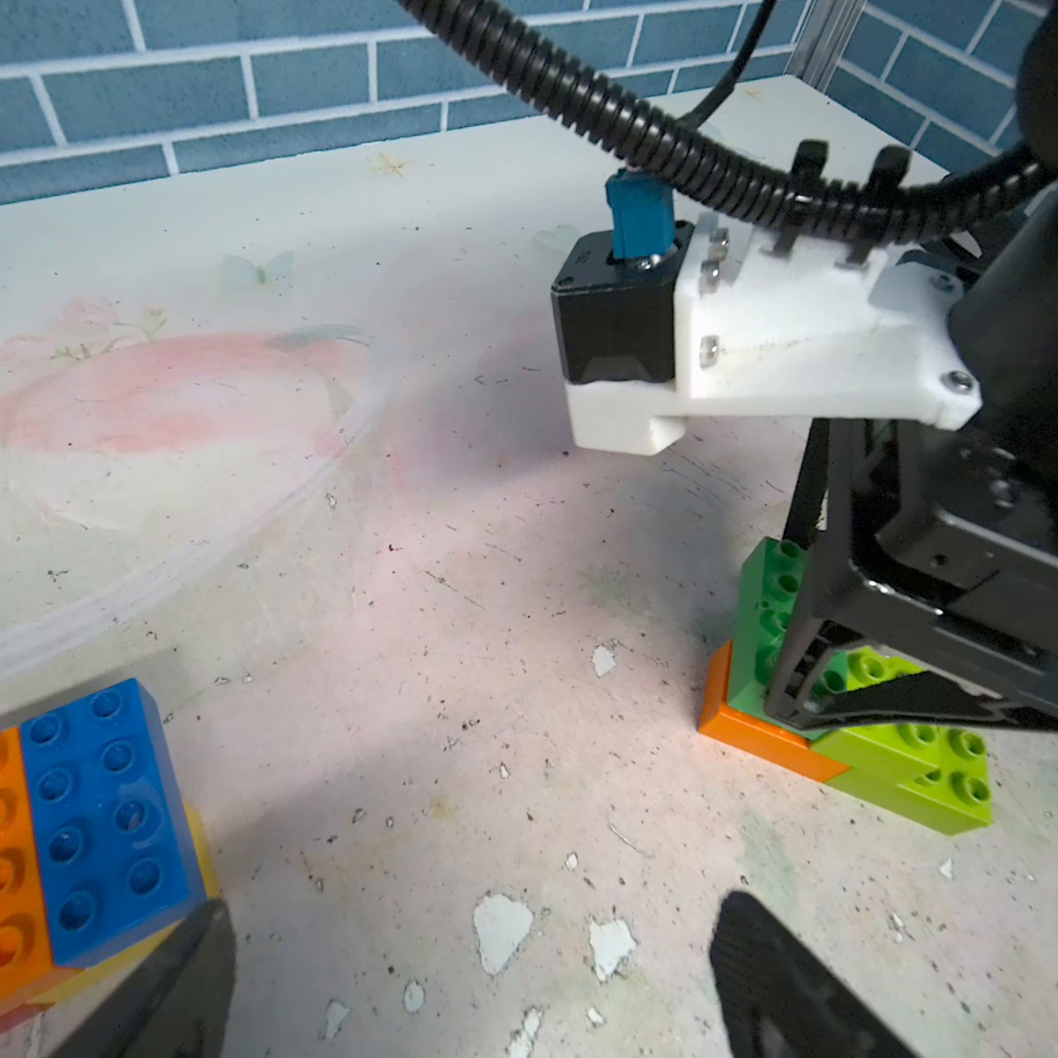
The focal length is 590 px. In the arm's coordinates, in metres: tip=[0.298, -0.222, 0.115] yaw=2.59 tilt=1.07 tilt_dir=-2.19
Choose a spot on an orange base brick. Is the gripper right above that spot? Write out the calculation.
Orange base brick: pixel (752, 723)
Spot straight below the gripper: (434, 948)
Gap right in the picture: about 0.110 m
Gap up in the picture: about 0.062 m
Picture right, in the arm's axes = (cos(yaw), sin(yaw)) = (cos(2.59), sin(2.59)) = (-0.852, 0.524)
Picture up, in the arm's axes = (-sin(yaw), cos(yaw)) = (-0.524, -0.852)
Move = gap right * picture right + gap up * picture up = 0.110 * (-0.852, 0.524) + 0.062 * (-0.524, -0.852) = (-0.126, 0.005) m
Goal = tip + move = (0.298, -0.222) + (-0.126, 0.005) = (0.172, -0.217) m
Distance to move = sqrt((-0.126)^2 + 0.005^2) = 0.126 m
Lined up (within 0.02 m)? 0.126 >= 0.02, so no
